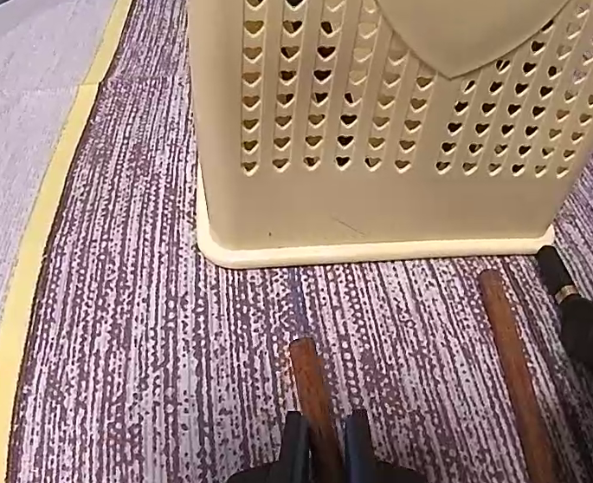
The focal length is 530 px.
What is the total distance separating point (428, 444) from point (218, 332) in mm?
68

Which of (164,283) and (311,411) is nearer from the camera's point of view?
(311,411)

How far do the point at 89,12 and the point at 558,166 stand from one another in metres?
0.306

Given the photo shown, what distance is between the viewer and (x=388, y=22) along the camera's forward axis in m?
0.118

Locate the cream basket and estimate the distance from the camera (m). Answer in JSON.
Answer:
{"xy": [441, 51], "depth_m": 0.124}

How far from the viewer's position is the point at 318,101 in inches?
5.32

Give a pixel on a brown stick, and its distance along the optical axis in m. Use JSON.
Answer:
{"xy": [307, 390], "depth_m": 0.140}

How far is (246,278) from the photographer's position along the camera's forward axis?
169 mm

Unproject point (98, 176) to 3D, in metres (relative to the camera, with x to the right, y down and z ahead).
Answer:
(-0.079, -0.027, 0.200)

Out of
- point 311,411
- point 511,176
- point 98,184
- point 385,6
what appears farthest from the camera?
point 98,184

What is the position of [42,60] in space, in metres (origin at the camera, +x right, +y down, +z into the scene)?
(-0.148, -0.107, 0.272)

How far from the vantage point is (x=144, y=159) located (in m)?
0.208

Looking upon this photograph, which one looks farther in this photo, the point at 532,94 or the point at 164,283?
the point at 164,283

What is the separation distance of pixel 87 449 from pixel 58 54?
0.240 metres

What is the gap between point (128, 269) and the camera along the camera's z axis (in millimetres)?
169

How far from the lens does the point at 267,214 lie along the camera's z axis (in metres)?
0.161

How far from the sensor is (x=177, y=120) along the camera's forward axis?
8.96 inches

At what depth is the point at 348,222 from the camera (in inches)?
6.57

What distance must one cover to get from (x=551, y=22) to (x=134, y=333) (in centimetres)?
14.6
